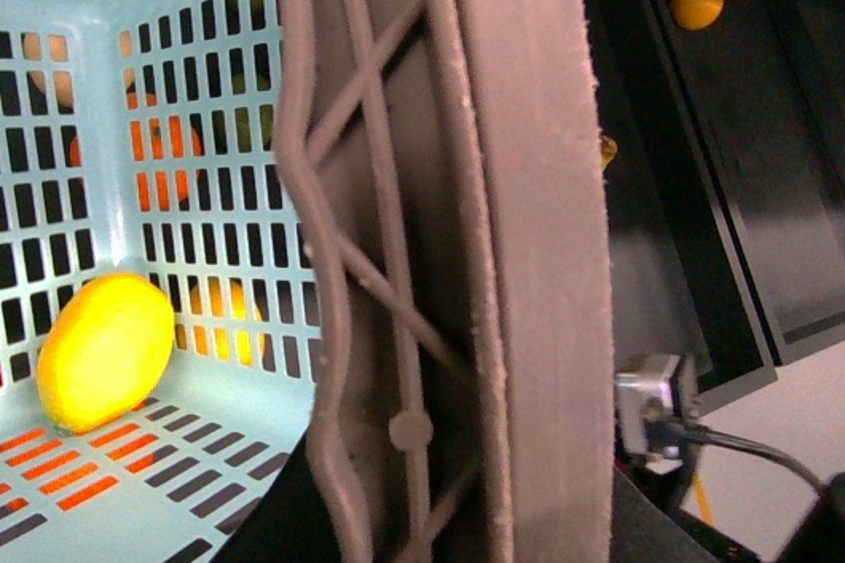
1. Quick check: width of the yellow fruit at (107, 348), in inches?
2.9 inches
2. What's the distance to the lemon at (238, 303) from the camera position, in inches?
13.0 inches
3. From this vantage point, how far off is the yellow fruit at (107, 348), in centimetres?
29.5 centimetres
